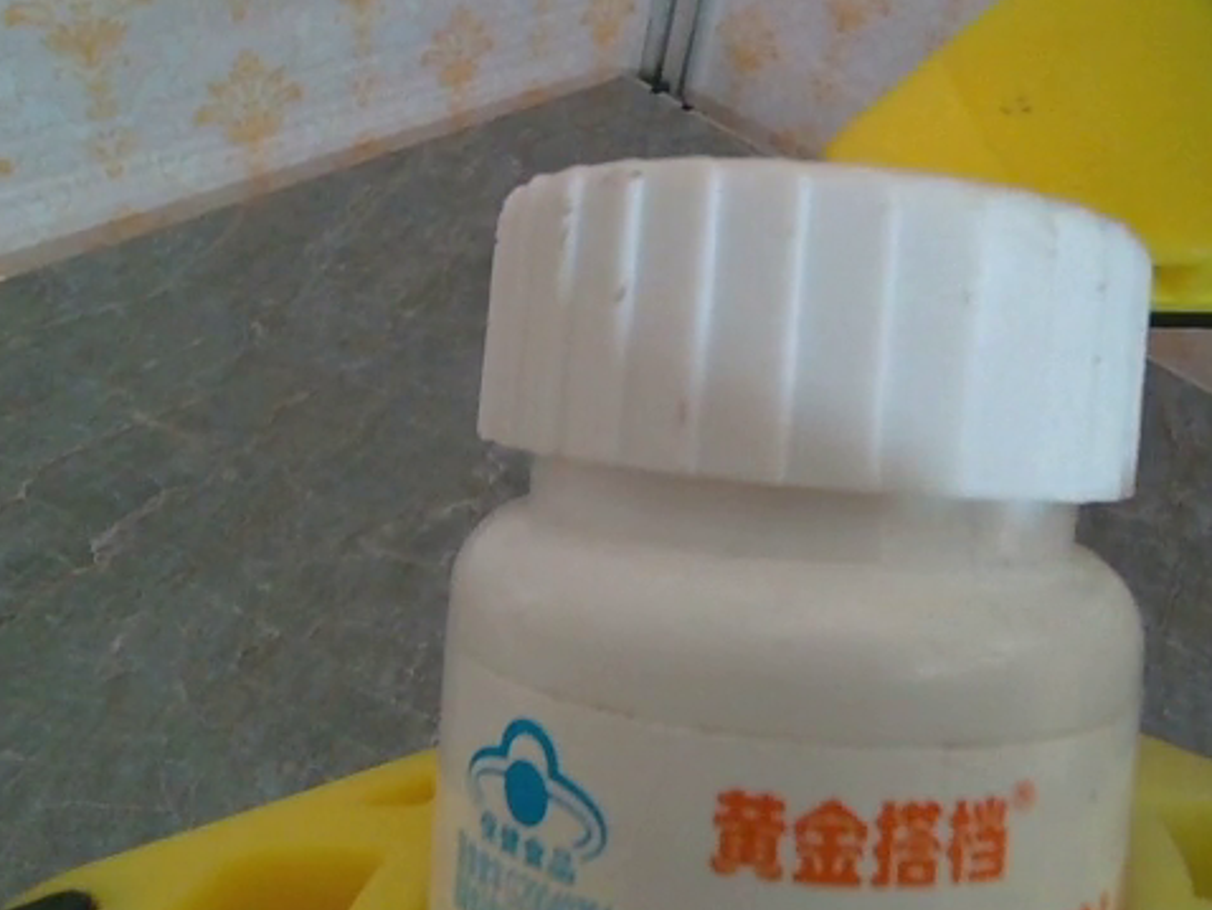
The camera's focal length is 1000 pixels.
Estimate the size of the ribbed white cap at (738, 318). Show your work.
True size ≈ 4.1 cm
Opposite edges: (492, 297), (1142, 354)
Size in the image = √((1142 − 492)² + (354 − 297)²) = 652 px
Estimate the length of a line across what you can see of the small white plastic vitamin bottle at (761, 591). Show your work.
True size ≈ 4.2 cm
Opposite edges: (455, 573), (1133, 613)
Size in the image = √((1133 − 455)² + (613 − 573)²) = 679 px
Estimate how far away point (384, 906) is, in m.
0.06
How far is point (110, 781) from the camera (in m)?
0.28
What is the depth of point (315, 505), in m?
0.37
